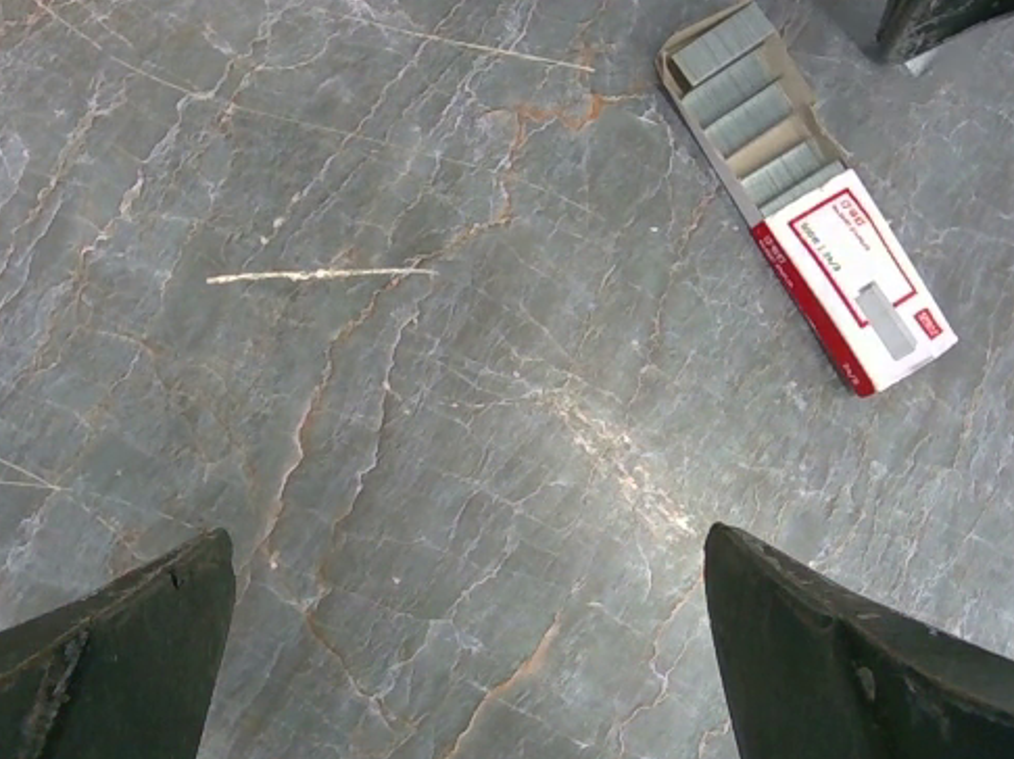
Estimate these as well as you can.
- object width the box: 4 cm
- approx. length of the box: 14 cm
